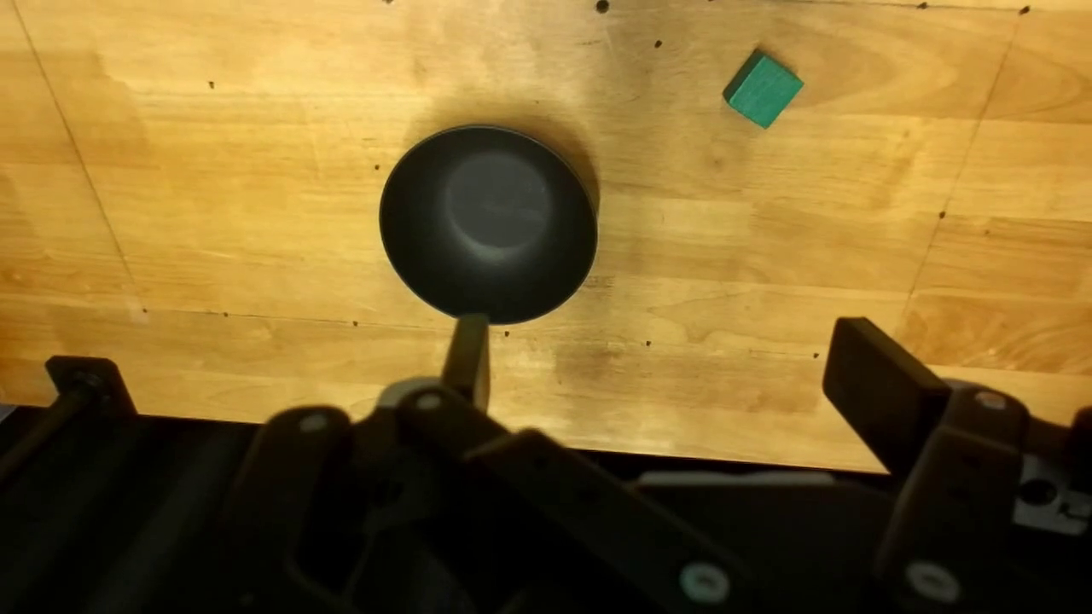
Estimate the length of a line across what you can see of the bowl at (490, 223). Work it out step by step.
Actual size ≈ 17.9 cm
Opposite edges: (379, 204), (596, 244)
Size in the image = √((596 − 379)² + (244 − 204)²) = 221 px
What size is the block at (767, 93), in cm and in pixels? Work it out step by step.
Actual size ≈ 4.3 cm
Opposite edges: (738, 71), (785, 107)
Size in the image = √((785 − 738)² + (107 − 71)²) = 59 px
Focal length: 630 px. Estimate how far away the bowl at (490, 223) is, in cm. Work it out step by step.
Distance from the camera = focal length × actual size ÷ size in the image = 630 × 17.9 ÷ 221 = 51.0 cm
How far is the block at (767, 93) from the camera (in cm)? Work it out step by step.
Distance from the camera = focal length × actual size ÷ size in the image = 630 × 4.3 ÷ 59 = 45.9 cm
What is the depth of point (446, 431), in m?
0.102
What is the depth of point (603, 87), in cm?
48.2
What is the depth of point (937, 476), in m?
0.086
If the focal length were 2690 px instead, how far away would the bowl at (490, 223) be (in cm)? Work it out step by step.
Distance from the camera = focal length × actual size ÷ size in the image = 2690 × 17.9 ÷ 221 = 217.9 cm
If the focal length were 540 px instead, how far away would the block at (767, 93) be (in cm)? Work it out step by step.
Distance from the camera = focal length × actual size ÷ size in the image = 540 × 4.3 ÷ 59 = 39.4 cm
